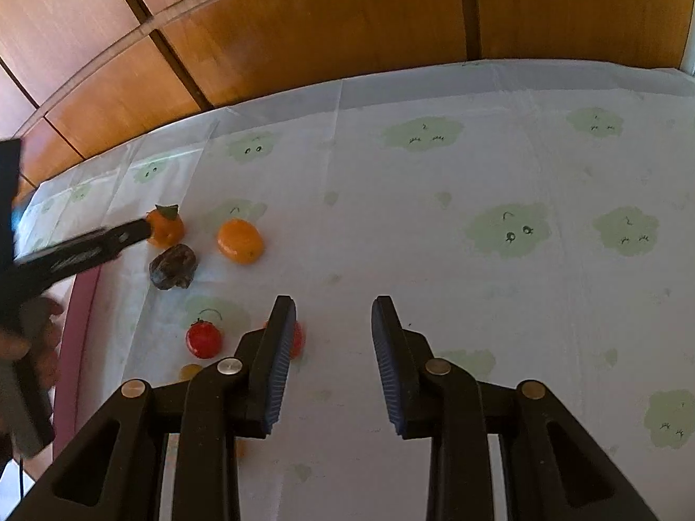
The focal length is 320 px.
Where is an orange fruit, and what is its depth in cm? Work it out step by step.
Location: (239, 239)
Edges: (220, 226), (260, 256)
Span in pixels = √((260 − 220)² + (256 − 226)²) = 50 px
Physical span ≈ 4.0 cm
Depth = focal length × physical span ÷ span in pixels = 320 × 4.0 ÷ 50 = 25.6 cm
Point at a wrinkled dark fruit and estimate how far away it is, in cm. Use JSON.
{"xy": [174, 268], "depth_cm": 24.3}
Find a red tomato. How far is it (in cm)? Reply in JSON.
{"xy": [203, 339], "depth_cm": 20.9}
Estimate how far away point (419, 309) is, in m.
0.198
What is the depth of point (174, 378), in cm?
21.5
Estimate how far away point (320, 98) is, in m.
0.350
